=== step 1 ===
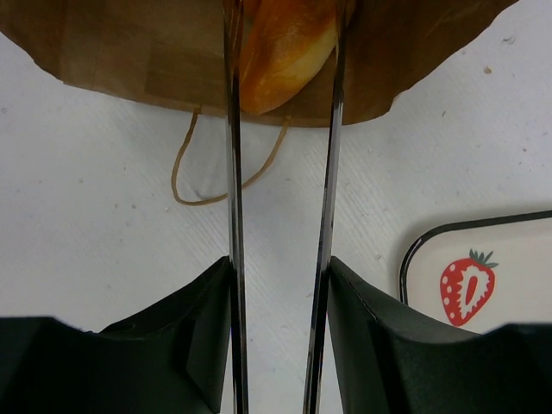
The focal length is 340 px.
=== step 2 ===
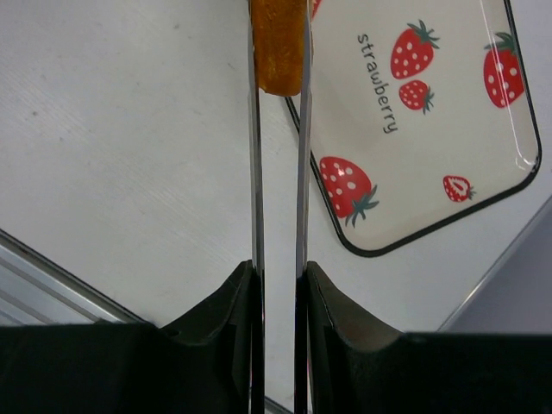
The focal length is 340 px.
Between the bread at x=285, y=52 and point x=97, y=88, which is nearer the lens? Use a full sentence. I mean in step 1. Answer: From the camera's viewpoint, the closer of point x=97, y=88 and the bread at x=285, y=52 is the bread at x=285, y=52.
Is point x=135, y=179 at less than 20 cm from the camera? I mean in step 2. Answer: No.
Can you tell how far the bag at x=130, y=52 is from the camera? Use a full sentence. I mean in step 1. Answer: The camera sees the bag at x=130, y=52 at a depth of 26.3 cm.
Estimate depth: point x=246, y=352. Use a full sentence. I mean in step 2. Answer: Looking through the camera, point x=246, y=352 is about 10.1 cm away.
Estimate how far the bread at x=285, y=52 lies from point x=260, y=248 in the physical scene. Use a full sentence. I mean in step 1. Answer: The bread at x=285, y=52 lies at a distance from point x=260, y=248 of about 15.5 cm.
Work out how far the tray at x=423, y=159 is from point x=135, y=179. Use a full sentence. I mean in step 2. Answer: Point x=135, y=179 lies at a distance from the tray at x=423, y=159 of about 31.7 cm.
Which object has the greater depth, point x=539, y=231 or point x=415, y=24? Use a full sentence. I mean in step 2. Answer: Of point x=539, y=231 and point x=415, y=24, the one farther from the camera is point x=539, y=231.
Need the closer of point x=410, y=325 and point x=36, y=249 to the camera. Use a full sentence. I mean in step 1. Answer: Weighing point x=410, y=325 against point x=36, y=249 for camera distance, the nearer is point x=410, y=325.
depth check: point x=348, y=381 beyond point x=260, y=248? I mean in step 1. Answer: No.
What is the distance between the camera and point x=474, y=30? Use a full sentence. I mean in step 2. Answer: Point x=474, y=30 appears at a camera distance of 37.1 cm.
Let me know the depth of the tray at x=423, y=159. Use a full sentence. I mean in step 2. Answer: The camera sees the tray at x=423, y=159 at a depth of 39.0 cm.
